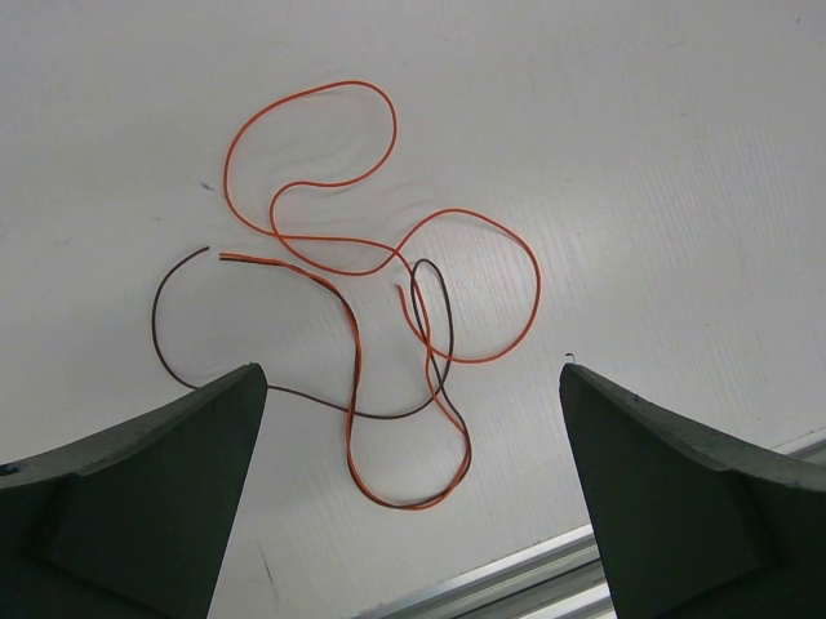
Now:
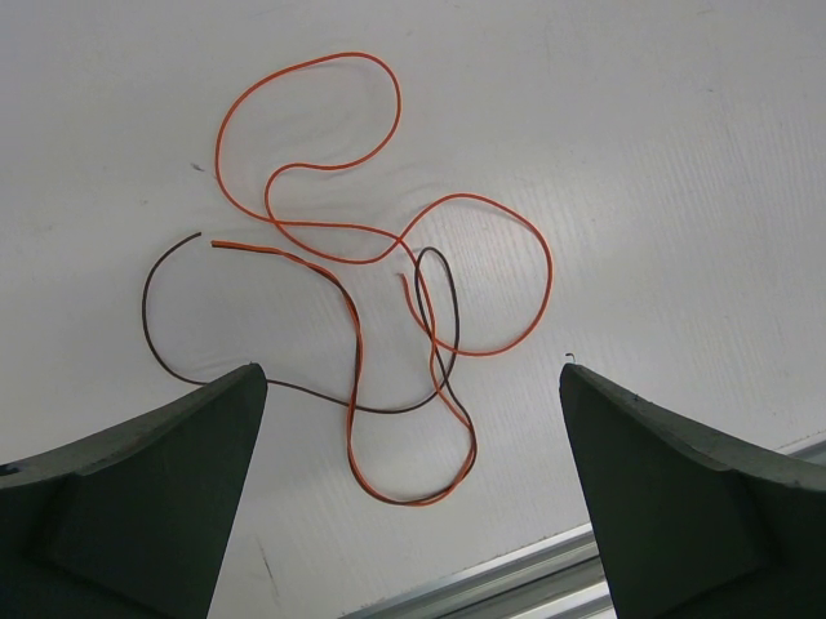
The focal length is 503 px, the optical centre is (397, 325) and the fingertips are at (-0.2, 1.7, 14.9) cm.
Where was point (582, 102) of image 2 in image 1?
[565, 126]
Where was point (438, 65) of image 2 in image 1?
[431, 92]
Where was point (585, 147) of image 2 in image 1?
[568, 167]
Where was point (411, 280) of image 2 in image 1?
[407, 291]
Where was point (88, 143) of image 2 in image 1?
[105, 165]
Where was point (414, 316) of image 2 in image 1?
[410, 325]
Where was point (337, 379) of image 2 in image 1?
[337, 386]
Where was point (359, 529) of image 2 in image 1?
[358, 533]
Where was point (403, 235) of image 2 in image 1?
[399, 247]
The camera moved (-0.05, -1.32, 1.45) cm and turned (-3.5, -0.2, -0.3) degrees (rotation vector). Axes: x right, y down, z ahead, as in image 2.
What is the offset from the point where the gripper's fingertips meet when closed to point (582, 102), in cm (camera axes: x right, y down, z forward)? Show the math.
Match in image 1: (565, 126)
Lens distortion: too large to triangulate
Estimated depth ≈ 27.7 cm
Right of the camera ≈ 10.6 cm
Down from the camera ≈ -12.6 cm
From the fingertips = (right, down, depth) − fingertips = (10.6, -12.6, 27.7) − (-0.2, 1.7, 14.9) = (10.8, -14.3, 12.8) cm
Between the fingers? no
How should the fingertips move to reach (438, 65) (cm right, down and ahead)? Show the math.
Match in image 1: (431, 92)
Lens distortion: small, but the parallax is too slight for a reliable depth
Estimated depth ≈ 27.1 cm
Right of the camera ≈ 2.3 cm
Down from the camera ≈ -14.3 cm
From the fingertips = (right, down, depth) − fingertips = (2.3, -14.3, 27.1) − (-0.2, 1.7, 14.9) = (2.5, -16.0, 12.2) cm
Between the fingers? no
